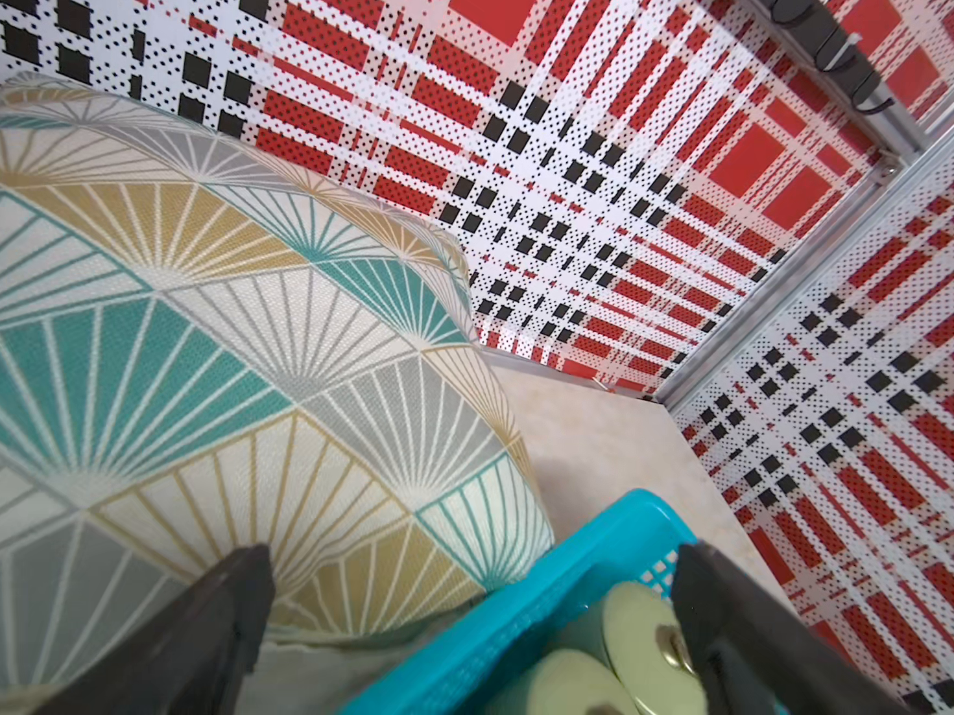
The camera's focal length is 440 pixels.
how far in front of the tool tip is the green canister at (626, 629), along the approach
Close to 0.098 metres.
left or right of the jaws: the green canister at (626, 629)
That's right.
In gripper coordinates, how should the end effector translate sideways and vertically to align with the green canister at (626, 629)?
You'd move 0.096 metres to the right and 0.192 metres down.
